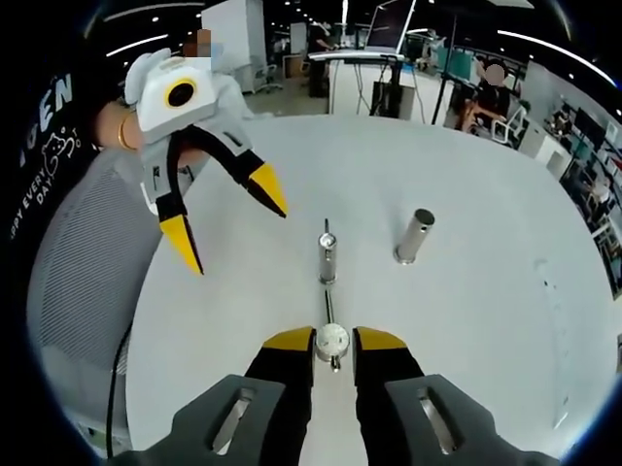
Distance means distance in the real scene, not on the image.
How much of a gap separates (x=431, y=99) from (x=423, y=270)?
2.01m

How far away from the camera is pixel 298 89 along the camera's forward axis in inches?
123.03

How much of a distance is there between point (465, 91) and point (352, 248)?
2503 millimetres

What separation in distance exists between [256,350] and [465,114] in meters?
2.32

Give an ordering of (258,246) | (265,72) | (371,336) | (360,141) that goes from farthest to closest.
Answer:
(265,72) → (360,141) → (258,246) → (371,336)

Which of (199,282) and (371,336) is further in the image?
(199,282)

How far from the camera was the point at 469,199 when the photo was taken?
27.4cm

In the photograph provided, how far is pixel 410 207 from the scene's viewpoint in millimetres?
260

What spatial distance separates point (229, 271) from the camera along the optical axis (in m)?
0.21

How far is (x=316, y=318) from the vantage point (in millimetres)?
177

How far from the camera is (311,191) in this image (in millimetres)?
278

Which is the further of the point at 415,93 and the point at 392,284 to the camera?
the point at 415,93

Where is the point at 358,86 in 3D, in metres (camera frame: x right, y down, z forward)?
(0.316, -1.391, 1.520)

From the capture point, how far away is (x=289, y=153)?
341mm

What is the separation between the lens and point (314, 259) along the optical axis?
0.705 feet

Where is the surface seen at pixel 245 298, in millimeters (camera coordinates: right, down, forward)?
(-78, 61, 188)

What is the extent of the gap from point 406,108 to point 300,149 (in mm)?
1909

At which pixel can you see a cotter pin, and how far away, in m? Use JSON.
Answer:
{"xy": [328, 307], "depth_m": 0.183}
